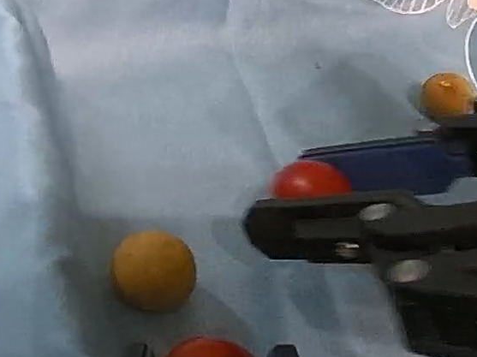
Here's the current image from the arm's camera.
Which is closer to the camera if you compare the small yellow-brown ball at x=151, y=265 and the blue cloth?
small yellow-brown ball
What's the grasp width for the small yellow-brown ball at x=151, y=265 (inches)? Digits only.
1.0
